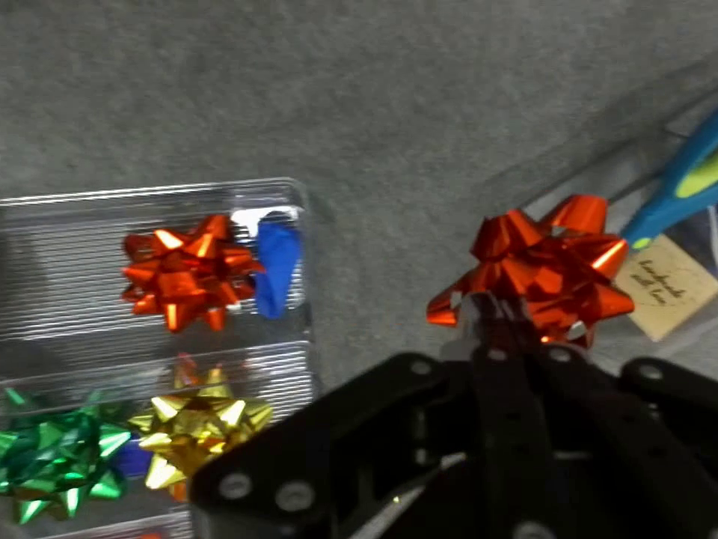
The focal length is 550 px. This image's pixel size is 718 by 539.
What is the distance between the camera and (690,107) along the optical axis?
315 millimetres

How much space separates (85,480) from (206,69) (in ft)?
0.671

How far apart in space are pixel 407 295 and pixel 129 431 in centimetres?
17.1

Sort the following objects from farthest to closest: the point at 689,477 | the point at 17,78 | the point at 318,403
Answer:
1. the point at 17,78
2. the point at 318,403
3. the point at 689,477

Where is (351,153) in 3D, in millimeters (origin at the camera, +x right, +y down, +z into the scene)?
(-3, -63, 298)

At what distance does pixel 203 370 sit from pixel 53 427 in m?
0.070

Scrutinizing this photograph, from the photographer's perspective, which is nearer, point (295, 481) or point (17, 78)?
point (295, 481)

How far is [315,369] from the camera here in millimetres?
354

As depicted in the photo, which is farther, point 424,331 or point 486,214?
point 424,331

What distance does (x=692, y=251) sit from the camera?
0.335 m

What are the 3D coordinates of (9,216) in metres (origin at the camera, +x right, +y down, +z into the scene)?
(-0.169, -0.026, 0.281)

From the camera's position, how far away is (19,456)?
0.268 m

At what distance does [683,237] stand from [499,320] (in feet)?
0.859

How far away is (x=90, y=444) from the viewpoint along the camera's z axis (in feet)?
0.906

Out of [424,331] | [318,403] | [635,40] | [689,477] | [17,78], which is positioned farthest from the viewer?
[424,331]

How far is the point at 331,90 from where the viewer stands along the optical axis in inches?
11.02

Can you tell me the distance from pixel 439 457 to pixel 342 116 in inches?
8.11

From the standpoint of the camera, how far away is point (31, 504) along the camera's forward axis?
273 mm

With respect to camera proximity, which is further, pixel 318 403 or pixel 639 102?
pixel 639 102

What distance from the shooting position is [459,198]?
1.054 ft

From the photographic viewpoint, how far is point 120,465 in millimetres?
286

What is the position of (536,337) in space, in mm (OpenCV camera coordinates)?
(45, 17, 137)

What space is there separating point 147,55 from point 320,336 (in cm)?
18.3
